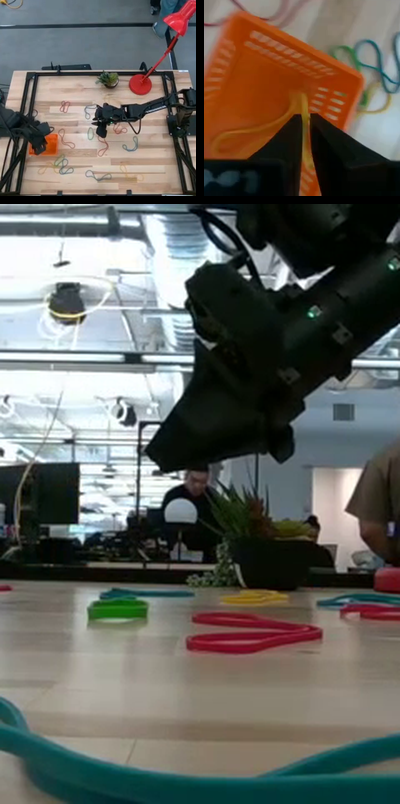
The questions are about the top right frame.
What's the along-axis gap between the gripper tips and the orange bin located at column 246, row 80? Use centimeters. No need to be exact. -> 8 centimeters
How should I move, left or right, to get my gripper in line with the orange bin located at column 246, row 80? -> left
